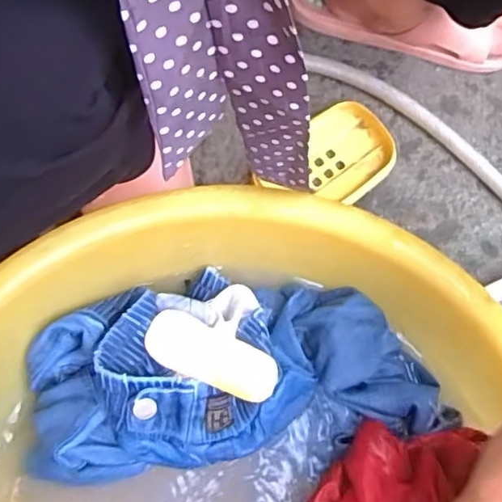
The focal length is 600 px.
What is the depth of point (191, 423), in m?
0.42
